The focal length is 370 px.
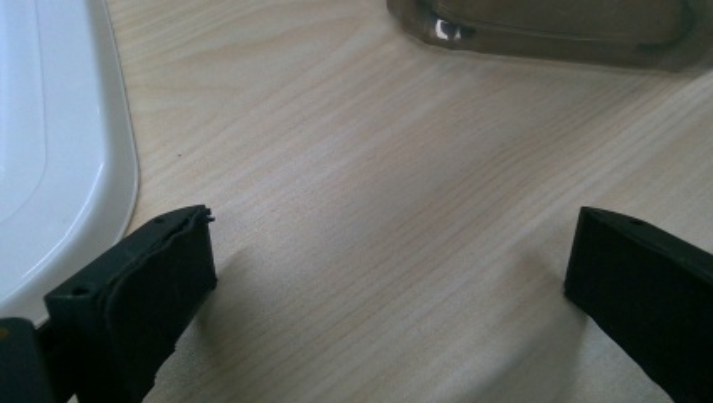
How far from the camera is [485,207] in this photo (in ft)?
0.354

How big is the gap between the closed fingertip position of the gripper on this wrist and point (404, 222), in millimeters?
9

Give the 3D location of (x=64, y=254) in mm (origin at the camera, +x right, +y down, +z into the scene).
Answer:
(-72, 13, 89)

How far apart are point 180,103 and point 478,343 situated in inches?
4.72

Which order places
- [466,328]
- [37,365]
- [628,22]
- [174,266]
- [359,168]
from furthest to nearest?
[628,22] > [359,168] > [466,328] > [174,266] > [37,365]

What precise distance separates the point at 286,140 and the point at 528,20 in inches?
4.02

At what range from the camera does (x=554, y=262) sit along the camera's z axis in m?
0.100

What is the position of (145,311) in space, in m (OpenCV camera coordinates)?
(-0.036, 0.019, 0.062)

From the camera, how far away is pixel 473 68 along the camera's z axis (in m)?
0.132

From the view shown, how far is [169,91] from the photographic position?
128 millimetres

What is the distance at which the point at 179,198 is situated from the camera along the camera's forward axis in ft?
0.359

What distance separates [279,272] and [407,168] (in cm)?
4.9

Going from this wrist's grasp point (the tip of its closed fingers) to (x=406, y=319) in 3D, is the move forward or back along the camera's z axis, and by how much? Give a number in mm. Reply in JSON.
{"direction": "back", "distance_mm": 19}

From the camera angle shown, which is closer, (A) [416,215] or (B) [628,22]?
(A) [416,215]

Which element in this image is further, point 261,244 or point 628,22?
point 628,22

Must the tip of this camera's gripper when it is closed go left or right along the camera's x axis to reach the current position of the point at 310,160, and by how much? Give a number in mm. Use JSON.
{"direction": "left", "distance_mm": 24}

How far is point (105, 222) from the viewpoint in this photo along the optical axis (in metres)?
0.097

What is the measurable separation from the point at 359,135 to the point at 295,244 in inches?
1.64

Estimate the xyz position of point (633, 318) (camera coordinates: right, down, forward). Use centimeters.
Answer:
(5.3, 2.2, 7.0)

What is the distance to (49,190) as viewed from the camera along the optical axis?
0.097 meters

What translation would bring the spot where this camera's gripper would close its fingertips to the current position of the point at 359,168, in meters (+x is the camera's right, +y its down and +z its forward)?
(-0.009, -0.018, 0.000)

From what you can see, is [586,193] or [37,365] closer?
[37,365]

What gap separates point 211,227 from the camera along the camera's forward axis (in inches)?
4.14

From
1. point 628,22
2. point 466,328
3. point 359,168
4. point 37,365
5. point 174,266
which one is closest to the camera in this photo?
point 37,365

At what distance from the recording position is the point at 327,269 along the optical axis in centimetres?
10.0

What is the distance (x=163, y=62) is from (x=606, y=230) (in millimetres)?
147

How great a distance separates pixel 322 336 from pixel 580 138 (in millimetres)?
102
